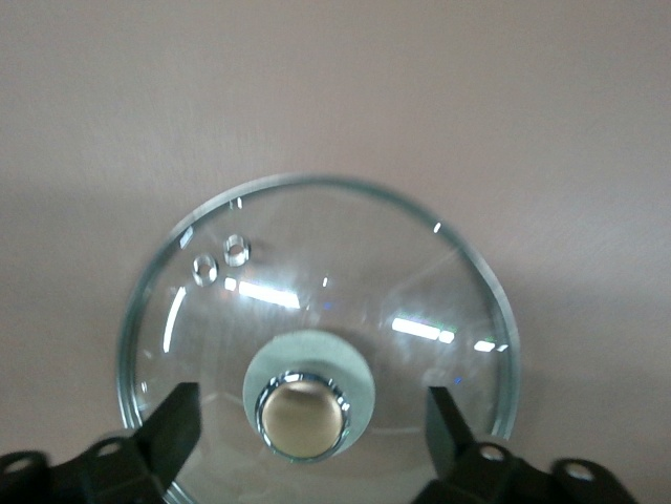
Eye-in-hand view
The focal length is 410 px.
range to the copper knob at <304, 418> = 18.4 cm
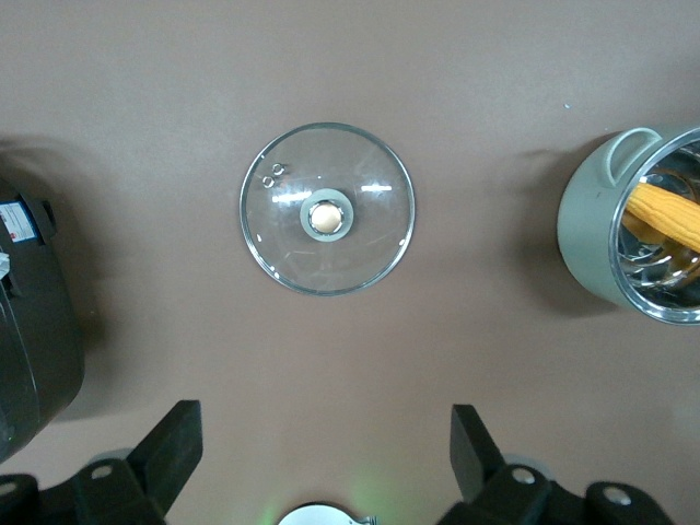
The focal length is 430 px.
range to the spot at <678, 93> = 57.6 cm
